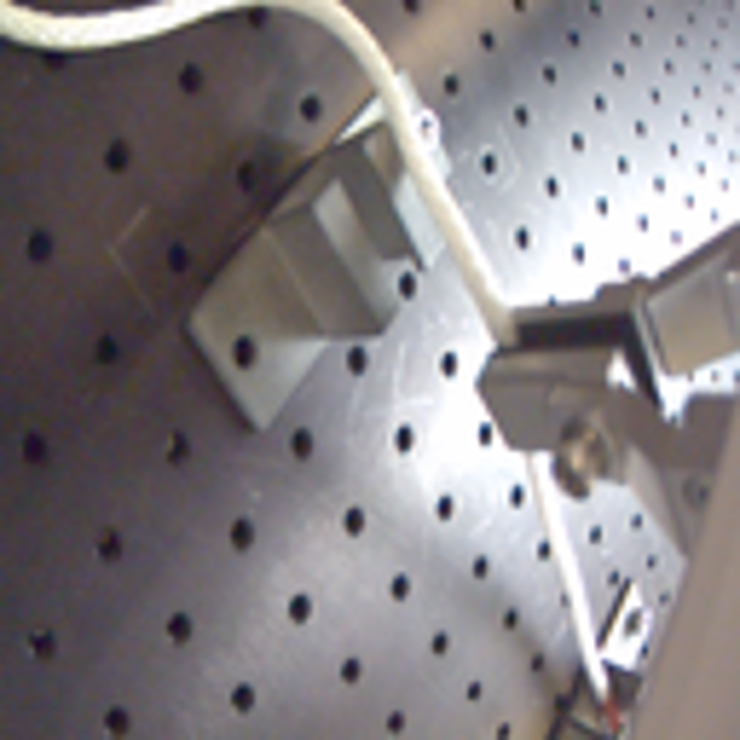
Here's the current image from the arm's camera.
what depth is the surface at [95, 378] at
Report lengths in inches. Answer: 5.1 inches
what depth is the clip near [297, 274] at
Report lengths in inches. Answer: 6.0 inches
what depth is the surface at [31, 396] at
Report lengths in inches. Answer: 4.7 inches
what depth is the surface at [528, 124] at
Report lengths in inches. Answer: 8.2 inches
